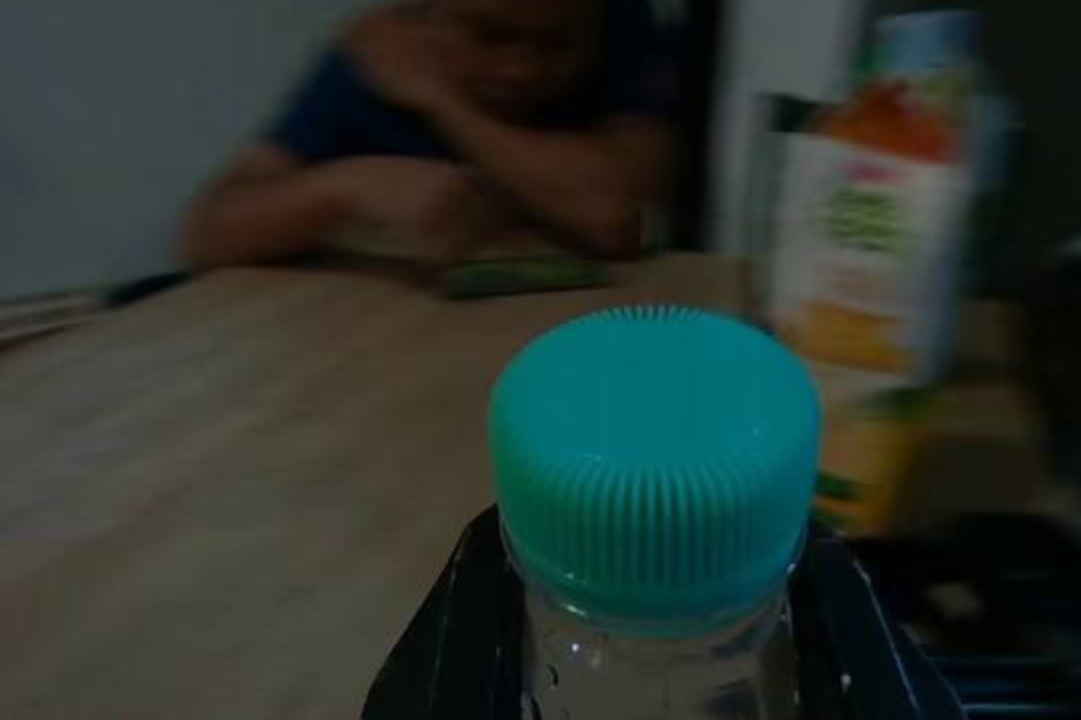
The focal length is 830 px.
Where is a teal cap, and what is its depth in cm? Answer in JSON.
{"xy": [653, 431], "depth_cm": 6.6}
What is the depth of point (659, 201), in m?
0.867
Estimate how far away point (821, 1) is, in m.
0.804
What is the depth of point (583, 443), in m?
0.066
